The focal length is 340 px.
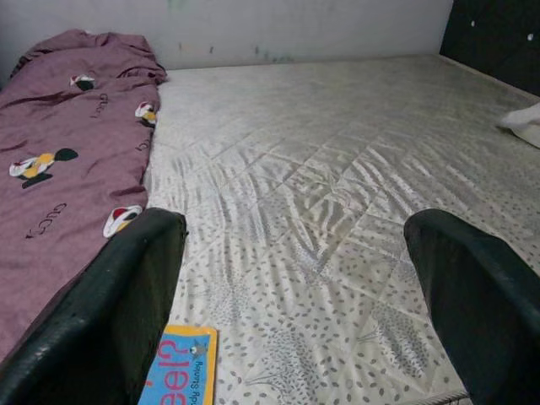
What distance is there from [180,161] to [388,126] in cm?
56.5

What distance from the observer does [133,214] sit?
23.67 inches

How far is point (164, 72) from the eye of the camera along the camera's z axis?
118.7 cm

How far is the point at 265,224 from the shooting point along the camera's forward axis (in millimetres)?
620

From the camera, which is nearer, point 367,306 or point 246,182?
point 367,306

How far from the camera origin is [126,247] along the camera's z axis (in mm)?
70

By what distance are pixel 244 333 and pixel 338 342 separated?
0.122 metres

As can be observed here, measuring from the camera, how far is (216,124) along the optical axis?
37.03 inches

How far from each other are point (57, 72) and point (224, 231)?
33.40 inches

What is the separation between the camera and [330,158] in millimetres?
810

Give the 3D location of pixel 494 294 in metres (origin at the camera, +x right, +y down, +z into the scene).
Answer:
(0.044, 0.019, 0.067)

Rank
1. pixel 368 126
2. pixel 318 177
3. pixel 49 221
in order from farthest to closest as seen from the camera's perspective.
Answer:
pixel 368 126 > pixel 318 177 > pixel 49 221

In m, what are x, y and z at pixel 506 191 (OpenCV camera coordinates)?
(0.491, -0.015, 0.711)

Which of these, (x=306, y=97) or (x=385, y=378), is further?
(x=306, y=97)

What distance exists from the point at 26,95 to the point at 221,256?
816mm

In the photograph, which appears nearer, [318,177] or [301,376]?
[301,376]

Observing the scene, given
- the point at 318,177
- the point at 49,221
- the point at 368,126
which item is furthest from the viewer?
the point at 368,126

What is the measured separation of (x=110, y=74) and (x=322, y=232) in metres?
0.893

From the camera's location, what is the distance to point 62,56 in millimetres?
1095

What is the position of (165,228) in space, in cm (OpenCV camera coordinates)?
(-2.5, 0.7, 8.4)

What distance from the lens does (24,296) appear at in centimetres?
46.7

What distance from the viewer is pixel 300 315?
1.540 ft

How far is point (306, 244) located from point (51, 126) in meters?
0.725
